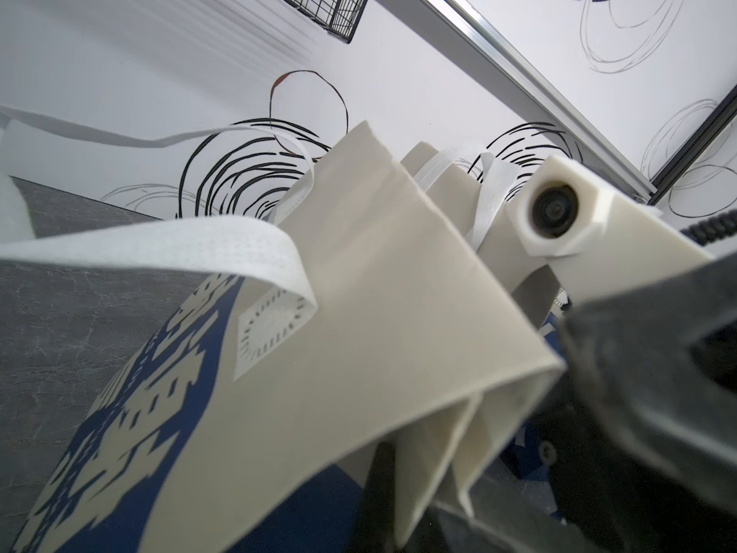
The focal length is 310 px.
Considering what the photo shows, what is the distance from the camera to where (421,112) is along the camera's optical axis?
1.693 feet

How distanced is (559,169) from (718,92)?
0.90 metres

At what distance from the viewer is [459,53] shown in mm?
473

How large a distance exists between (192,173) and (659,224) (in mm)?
543

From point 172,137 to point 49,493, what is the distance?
1.344 ft

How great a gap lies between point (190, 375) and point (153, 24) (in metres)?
0.45

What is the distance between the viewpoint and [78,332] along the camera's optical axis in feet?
0.97

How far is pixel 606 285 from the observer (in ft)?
0.38

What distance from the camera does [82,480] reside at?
0.14 metres

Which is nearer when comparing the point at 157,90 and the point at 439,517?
the point at 439,517

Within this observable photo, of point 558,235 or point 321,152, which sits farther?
point 321,152

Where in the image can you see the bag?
(384, 296)

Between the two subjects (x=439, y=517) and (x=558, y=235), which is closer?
(x=439, y=517)

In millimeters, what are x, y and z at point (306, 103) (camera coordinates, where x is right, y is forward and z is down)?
(-91, 475, -243)

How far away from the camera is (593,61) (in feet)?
1.71

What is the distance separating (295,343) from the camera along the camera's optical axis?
8.9cm

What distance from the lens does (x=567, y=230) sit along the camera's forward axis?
0.12 m

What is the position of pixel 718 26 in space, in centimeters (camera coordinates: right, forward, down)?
(66.2, 53.3, -44.2)
